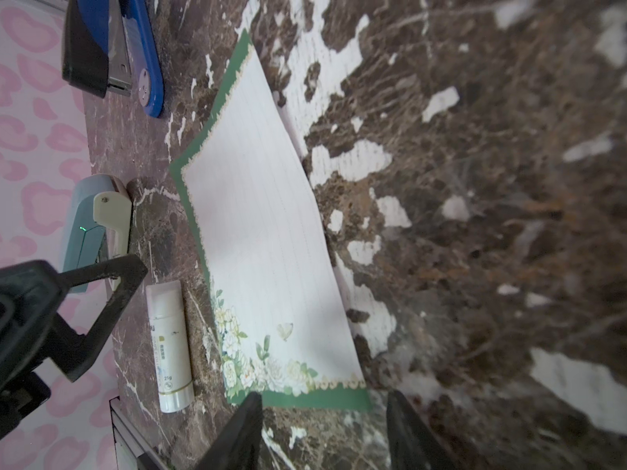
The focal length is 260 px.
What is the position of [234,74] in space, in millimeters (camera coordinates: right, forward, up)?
(-46, 155, 87)

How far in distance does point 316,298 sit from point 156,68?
9.12 inches

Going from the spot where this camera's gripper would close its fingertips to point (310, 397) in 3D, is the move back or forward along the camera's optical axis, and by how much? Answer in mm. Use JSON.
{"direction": "forward", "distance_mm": 29}

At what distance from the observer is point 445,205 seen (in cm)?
8.1

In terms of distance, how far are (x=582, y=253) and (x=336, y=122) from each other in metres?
0.087

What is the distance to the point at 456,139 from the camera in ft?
0.254

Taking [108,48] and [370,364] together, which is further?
[108,48]

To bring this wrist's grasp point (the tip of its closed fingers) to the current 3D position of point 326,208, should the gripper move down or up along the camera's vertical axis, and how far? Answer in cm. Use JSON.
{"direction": "up", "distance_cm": 6.1}

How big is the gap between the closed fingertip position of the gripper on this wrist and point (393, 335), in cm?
3.2

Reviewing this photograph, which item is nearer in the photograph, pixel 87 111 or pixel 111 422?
pixel 87 111

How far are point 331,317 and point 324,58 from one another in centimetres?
10.3

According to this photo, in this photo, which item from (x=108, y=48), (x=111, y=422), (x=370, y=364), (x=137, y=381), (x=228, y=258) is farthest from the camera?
(x=111, y=422)

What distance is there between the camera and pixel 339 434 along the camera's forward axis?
0.119 m

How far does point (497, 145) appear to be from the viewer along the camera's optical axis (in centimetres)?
7.1

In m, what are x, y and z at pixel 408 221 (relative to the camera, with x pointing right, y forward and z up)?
(0.033, 0.089, 0.004)

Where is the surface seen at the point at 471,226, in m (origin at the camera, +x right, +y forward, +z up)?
(0.047, 0.076, 0.002)

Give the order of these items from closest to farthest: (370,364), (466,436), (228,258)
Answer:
(466,436) < (370,364) < (228,258)

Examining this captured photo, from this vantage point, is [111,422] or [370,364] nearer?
[370,364]

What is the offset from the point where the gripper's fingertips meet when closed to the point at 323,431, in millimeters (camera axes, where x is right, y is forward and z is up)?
(3, 31, -37)

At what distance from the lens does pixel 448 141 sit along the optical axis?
79mm

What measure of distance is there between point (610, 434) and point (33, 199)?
71.5 centimetres

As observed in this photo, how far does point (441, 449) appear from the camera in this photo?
64mm

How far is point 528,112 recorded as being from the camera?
6.6 centimetres

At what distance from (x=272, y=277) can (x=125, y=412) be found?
0.477m

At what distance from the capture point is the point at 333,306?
11.4 centimetres

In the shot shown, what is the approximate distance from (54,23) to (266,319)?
2.473ft

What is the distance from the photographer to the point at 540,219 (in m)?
0.065
